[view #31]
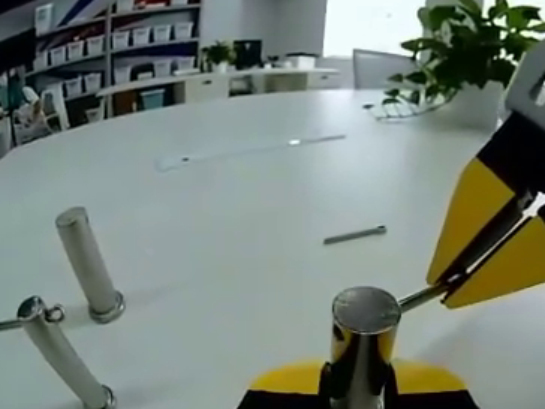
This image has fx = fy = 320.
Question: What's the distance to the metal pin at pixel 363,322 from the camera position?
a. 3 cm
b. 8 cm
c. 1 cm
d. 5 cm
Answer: b

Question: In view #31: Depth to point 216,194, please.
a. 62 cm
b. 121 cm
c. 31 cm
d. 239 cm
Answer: c

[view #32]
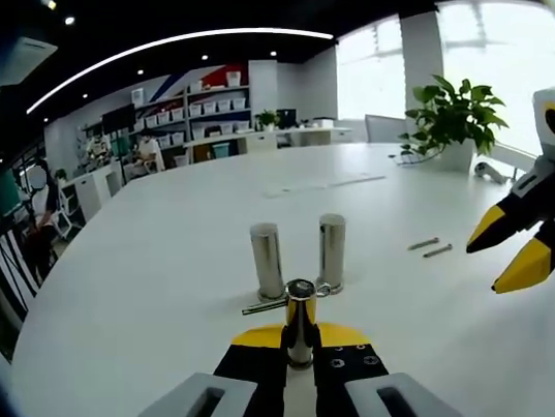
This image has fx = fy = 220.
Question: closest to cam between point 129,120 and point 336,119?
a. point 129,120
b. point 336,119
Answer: a

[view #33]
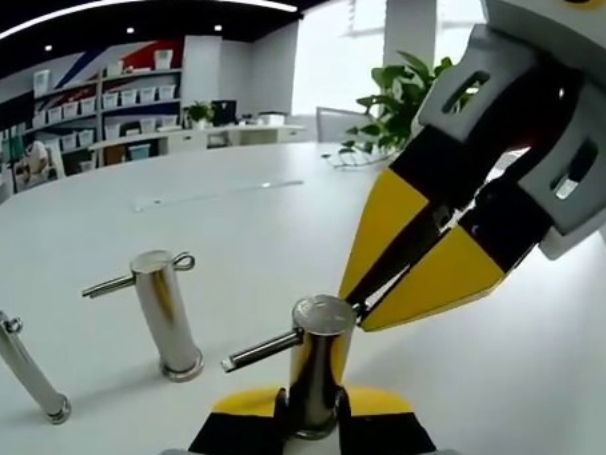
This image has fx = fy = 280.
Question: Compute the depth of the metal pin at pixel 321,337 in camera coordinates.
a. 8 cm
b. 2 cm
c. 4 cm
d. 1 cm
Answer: a

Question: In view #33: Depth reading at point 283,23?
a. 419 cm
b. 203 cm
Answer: a

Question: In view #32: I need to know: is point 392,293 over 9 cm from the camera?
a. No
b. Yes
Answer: b

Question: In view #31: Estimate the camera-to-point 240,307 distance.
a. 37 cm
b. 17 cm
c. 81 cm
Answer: b

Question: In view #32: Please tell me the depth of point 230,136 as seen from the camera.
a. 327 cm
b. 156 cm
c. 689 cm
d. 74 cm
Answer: a

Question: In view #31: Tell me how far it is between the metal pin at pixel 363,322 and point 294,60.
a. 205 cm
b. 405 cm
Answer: b

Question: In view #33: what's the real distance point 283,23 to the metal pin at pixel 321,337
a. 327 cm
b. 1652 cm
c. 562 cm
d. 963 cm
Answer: c

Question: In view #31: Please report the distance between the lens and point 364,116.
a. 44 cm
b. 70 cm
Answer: b

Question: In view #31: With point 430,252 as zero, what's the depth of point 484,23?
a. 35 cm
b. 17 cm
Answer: a

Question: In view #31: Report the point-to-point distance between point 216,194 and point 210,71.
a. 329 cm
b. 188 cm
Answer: a

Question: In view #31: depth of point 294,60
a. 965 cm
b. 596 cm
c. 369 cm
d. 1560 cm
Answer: c

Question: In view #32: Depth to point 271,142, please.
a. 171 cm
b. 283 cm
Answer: b

